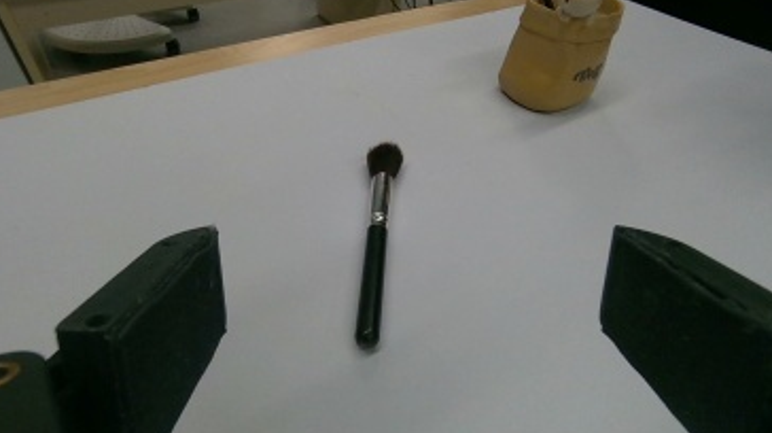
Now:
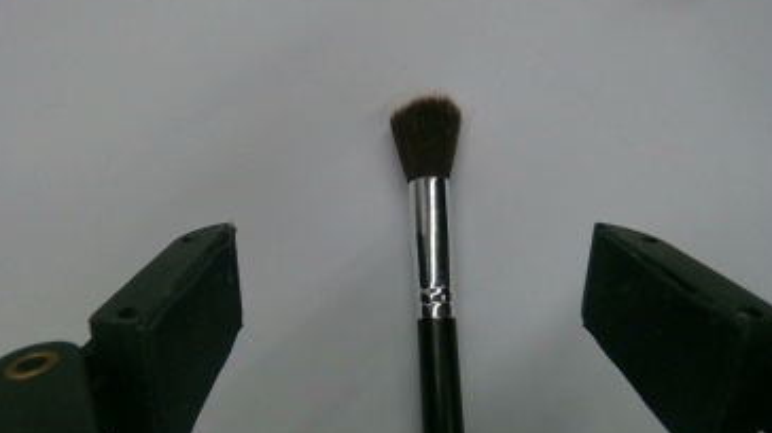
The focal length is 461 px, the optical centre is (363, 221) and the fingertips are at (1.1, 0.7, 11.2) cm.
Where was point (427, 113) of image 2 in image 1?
[386, 148]
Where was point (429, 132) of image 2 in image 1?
[387, 154]
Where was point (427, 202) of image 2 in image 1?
[379, 182]
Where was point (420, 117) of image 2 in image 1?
[384, 149]
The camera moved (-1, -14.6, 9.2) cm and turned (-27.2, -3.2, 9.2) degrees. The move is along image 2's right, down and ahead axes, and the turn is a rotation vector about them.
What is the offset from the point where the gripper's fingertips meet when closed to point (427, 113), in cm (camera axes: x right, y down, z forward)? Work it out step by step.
Same point in image 1: (386, 148)
Lens distortion: small
With the camera's turn undone = (386, 148) rotated by (27.2, 3.2, -9.2) degrees = (385, -122)
Disparity in y = -122 − 113 = -235 px
Pixels from centre = -122 − 221 = -343 px
Depth = (focal length × move down − pixels from centre × move ahead) / disparity = (461 × (-14.6) − (-343) × 9.2) / (-235) = (-6730.6 − (-3155.6)) / (-235) = -3575 / (-235) = 15.2 cm
Right of the camera = (x − centre x) × depth / focal length = (427 − 363) × 15.2 / 461 = 2.1 cm
Down from the camera = (y − centre y) × depth / focal length = (113 − 221) × 15.2 / 461 = -3.6 cm
From the fingertips = (right, down, depth) − fingertips = (2.1, -3.6, 15.2) − (1.1, 0.7, 11.2) = (1.0, -4.3, 4.0) cm
Would the fingertips close on that exact spot? no
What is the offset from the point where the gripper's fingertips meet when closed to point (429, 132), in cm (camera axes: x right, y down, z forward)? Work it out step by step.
Same point in image 1: (387, 154)
Lens distortion: small
With the camera's turn undone = (387, 154) rotated by (27.2, 3.2, -9.2) degrees = (387, -114)
Disparity in y = -114 − 132 = -246 px
Pixels from centre = -114 − 221 = -335 px
Depth = (focal length × move down − pixels from centre × move ahead) / disparity = (461 × (-14.6) − (-335) × 9.2) / (-246) = (-6730.6 − (-3082)) / (-246) = -3648.6 / (-246) = 14.8 cm
Right of the camera = (x − centre x) × depth / focal length = (429 − 363) × 14.8 / 461 = 2.1 cm
Down from the camera = (y − centre y) × depth / focal length = (132 − 221) × 14.8 / 461 = -2.9 cm
From the fingertips = (right, down, depth) − fingertips = (2.1, -2.9, 14.8) − (1.1, 0.7, 11.2) = (1.0, -3.6, 3.6) cm
Would the fingertips close on that exact spot? no
